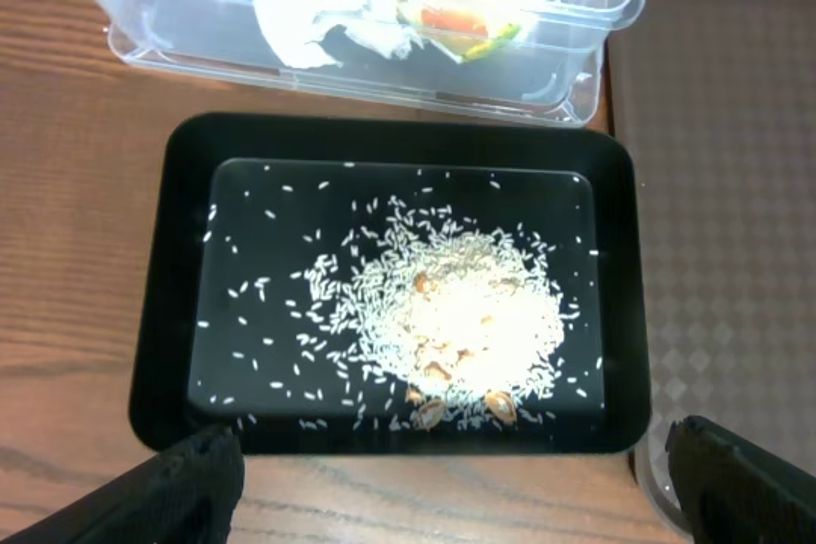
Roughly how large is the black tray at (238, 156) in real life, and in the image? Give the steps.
True size ≈ 27.7 cm
Opposite edges: (148, 279), (640, 302)
Size in the image = √((640 − 148)² + (302 − 279)²) = 493 px
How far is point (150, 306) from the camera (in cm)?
25.9
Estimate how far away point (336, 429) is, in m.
0.28
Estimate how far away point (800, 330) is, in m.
0.32
